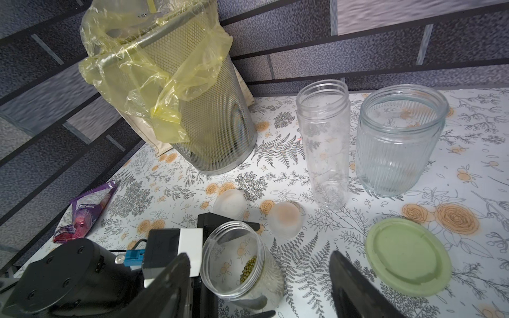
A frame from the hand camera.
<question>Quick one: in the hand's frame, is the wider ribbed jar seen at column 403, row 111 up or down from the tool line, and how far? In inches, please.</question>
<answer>1.7 inches up</answer>
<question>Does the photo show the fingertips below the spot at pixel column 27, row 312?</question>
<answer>no</answer>
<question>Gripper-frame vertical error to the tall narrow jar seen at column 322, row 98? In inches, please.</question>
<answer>2.2 inches up</answer>
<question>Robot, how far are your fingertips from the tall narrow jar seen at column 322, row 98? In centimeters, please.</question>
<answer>roughly 17.0 centimeters</answer>
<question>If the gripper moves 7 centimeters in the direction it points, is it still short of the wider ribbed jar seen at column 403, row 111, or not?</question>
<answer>yes</answer>
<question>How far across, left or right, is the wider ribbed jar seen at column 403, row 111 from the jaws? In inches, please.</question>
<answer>6.7 inches right</answer>
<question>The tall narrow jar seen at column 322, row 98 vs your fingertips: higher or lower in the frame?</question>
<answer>higher</answer>
